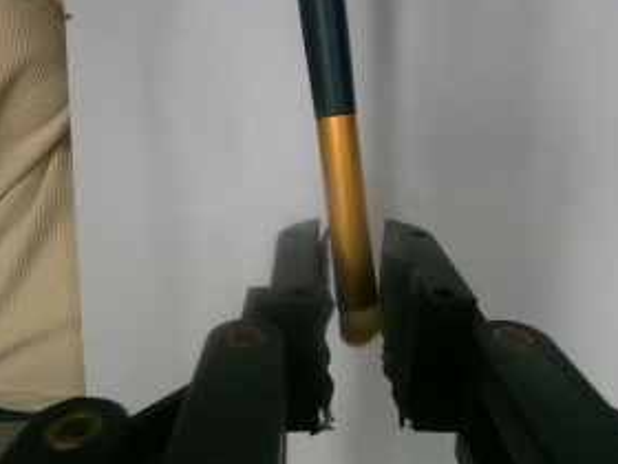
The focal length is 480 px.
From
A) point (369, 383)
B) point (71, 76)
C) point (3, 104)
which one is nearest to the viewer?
point (71, 76)

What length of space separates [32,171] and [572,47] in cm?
25.9

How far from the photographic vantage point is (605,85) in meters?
0.195

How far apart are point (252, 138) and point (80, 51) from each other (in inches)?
2.82

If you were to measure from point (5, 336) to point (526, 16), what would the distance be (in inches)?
11.39

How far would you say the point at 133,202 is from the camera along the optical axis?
0.188m

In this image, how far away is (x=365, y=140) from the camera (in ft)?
0.628

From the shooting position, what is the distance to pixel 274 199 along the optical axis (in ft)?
0.628

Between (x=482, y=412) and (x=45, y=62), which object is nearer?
(x=482, y=412)

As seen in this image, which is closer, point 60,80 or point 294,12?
point 294,12

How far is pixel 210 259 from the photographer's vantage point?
0.192 meters

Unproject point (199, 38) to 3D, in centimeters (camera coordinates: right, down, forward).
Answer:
(-4.2, -7.4, 18.4)

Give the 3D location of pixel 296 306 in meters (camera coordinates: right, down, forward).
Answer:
(-0.002, 0.012, 0.076)

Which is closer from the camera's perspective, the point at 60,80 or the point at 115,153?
the point at 115,153

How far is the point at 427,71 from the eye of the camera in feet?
0.625

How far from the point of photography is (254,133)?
0.188 metres

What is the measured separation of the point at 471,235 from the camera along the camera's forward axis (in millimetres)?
198

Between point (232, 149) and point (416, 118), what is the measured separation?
74mm

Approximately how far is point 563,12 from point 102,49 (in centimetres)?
18.0

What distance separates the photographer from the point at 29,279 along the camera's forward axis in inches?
9.79

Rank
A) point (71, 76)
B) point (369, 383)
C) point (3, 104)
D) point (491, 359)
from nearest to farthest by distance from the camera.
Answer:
point (491, 359)
point (71, 76)
point (369, 383)
point (3, 104)

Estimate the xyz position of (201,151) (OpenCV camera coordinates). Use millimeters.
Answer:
(-42, -31, 188)

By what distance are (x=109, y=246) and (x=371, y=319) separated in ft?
0.435
